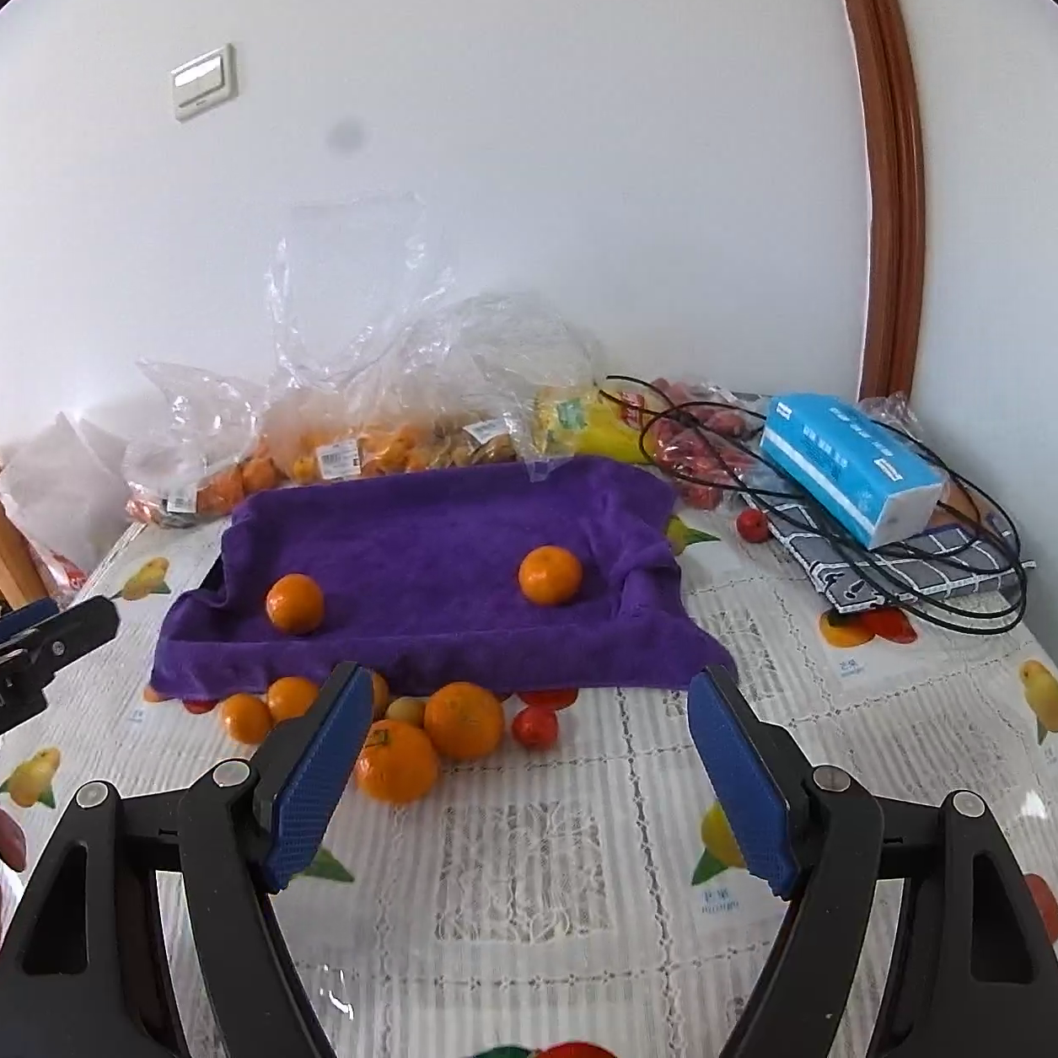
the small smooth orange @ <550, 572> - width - 4.2 centimeters
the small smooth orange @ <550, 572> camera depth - 33.4 centimeters
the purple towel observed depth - 40.2 centimeters
